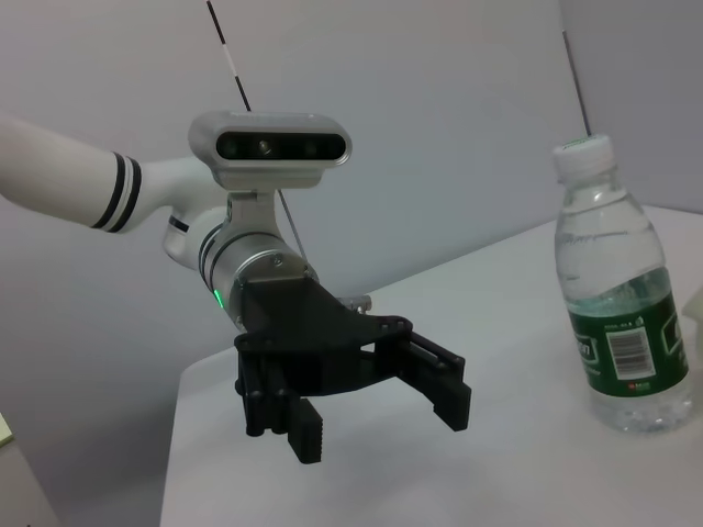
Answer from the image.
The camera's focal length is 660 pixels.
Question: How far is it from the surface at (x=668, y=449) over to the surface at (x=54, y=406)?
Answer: That's roughly 687 mm.

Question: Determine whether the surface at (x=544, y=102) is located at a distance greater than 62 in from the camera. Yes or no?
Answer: No.

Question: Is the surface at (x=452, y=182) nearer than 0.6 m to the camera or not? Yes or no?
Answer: No.

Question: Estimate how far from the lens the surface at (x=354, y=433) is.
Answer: 526 mm from the camera.

